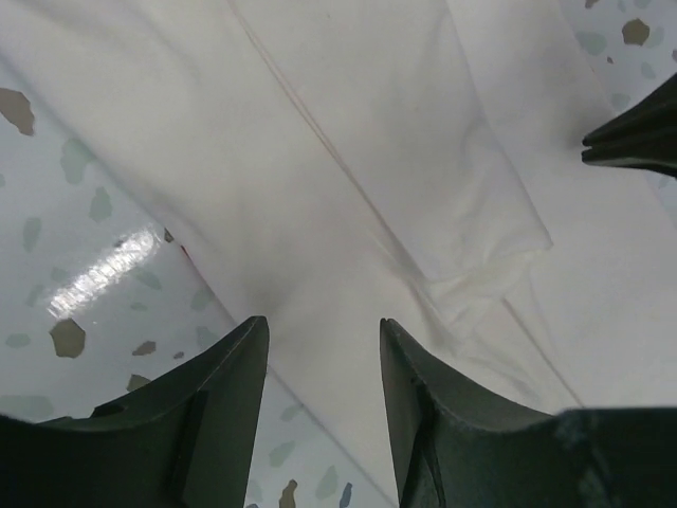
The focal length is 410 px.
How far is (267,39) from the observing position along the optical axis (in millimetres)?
194

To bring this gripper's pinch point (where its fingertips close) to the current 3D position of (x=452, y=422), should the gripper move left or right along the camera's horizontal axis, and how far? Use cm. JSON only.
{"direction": "right", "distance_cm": 2.4}

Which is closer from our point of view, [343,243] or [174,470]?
[174,470]

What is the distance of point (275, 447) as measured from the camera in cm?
22.3

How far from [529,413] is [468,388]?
1.5cm

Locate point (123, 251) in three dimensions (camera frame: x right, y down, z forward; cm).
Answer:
(-10.3, -0.3, 19.0)

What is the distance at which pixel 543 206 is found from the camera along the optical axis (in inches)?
9.76

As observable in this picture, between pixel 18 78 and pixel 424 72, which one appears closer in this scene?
pixel 18 78

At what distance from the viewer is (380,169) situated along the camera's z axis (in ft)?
0.712

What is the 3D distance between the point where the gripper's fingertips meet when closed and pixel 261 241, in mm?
74

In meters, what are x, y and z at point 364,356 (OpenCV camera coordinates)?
(0.011, 0.055, 0.230)

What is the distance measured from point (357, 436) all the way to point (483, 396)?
17.3cm

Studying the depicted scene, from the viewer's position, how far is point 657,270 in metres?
0.280

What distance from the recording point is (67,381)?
0.191 meters

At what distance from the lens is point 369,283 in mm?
224

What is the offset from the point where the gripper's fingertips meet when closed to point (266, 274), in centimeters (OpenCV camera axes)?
(-3.2, -1.6, 6.0)

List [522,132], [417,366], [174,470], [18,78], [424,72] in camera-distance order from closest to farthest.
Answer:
[174,470], [417,366], [18,78], [424,72], [522,132]

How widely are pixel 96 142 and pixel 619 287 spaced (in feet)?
1.034

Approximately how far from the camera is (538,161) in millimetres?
243

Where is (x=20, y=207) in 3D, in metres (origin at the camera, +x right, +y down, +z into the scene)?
(-0.141, -0.021, 0.176)

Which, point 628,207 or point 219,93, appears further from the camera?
point 628,207

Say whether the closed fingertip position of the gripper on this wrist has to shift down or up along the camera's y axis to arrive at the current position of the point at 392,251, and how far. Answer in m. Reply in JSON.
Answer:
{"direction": "up", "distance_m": 0.028}

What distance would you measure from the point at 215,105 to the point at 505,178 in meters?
0.161

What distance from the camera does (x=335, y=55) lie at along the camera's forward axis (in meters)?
0.203

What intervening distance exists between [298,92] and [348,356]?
139 millimetres

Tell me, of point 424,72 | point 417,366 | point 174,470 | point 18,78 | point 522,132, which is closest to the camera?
point 174,470

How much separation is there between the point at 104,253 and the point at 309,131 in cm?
11.2
